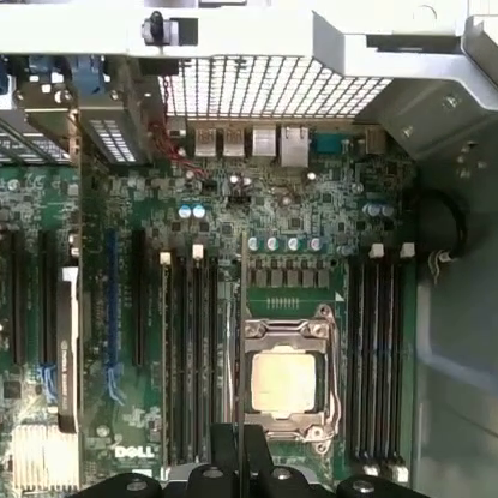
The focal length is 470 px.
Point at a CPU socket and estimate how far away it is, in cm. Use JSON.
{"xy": [291, 366], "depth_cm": 31.3}
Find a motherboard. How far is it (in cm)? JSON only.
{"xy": [127, 309], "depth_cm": 31.7}
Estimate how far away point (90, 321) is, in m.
0.261
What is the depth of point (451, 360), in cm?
28.0
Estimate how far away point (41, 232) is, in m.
0.309
